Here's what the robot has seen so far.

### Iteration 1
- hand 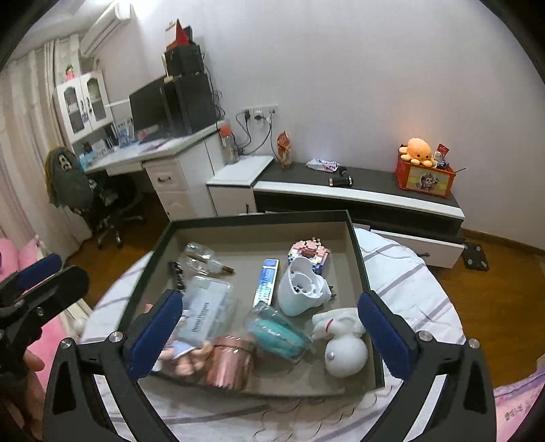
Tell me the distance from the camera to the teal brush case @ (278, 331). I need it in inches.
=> 7.0 in.

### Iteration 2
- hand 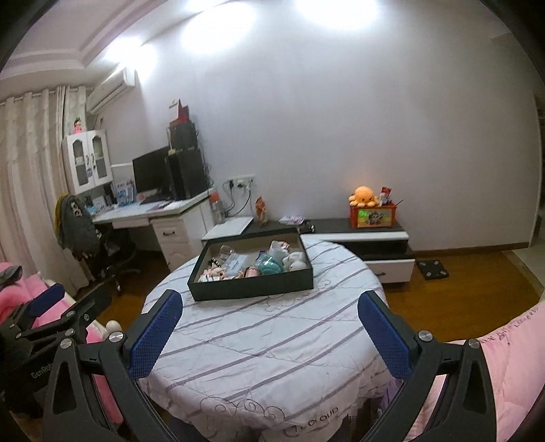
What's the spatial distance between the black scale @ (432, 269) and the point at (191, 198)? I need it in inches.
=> 77.7 in.
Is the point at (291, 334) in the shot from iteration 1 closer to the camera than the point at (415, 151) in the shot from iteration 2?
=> Yes.
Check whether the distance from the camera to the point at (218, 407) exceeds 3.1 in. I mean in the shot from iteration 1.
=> Yes.
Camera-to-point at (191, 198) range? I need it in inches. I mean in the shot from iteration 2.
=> 56.5 in.
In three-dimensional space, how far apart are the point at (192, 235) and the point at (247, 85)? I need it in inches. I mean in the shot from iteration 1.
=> 45.0 in.
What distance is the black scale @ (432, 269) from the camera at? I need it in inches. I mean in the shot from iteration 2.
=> 51.4 in.
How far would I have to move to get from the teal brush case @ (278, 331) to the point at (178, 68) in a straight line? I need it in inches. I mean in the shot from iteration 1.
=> 50.7 in.
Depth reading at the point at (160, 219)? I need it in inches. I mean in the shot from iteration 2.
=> 51.6 in.
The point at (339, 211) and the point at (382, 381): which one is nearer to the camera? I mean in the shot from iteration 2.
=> The point at (382, 381).
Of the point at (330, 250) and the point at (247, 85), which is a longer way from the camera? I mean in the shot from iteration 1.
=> The point at (247, 85).
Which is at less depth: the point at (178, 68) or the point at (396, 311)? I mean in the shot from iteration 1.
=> The point at (396, 311).
